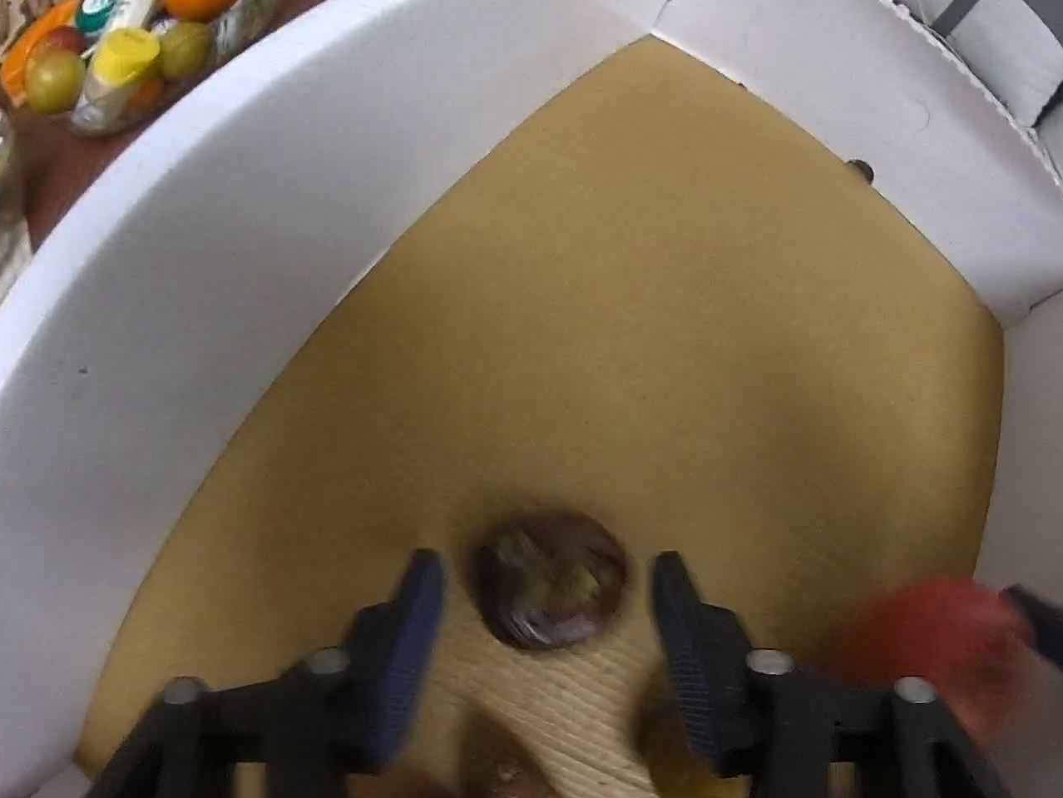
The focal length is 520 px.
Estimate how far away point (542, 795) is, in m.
0.112
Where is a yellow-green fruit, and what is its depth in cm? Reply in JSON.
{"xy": [684, 780], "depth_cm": 11.4}
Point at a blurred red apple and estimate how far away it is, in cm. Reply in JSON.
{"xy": [933, 646], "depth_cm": 10.5}
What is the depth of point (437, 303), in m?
0.163
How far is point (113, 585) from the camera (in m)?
0.106
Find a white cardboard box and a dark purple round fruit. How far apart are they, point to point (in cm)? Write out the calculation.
White cardboard box: at (160, 280), depth ~ 7.6 cm
Dark purple round fruit: at (551, 588), depth ~ 13.0 cm
Offset in the image plane ~ 10.3 cm
Depth offset = 13.0 - 7.6 = 5.4 cm
Straight-line distance = sqrt(offset in the image plane**2 + depth offset**2) = sqrt(10.3**2 + 5.4**2) = 11.6 cm
